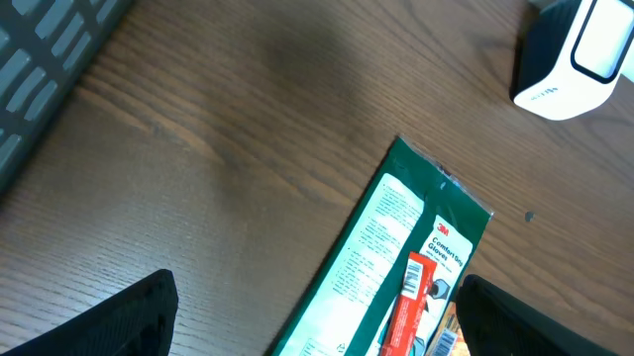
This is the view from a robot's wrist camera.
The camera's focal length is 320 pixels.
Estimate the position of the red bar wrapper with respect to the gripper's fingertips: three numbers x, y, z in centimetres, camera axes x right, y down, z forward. (9.7, 4.9, 20.7)
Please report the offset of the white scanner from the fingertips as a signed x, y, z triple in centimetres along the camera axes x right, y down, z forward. (27.3, -18.4, 23.7)
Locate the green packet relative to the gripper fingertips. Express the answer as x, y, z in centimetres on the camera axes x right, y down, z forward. (9.8, 0.0, 21.6)
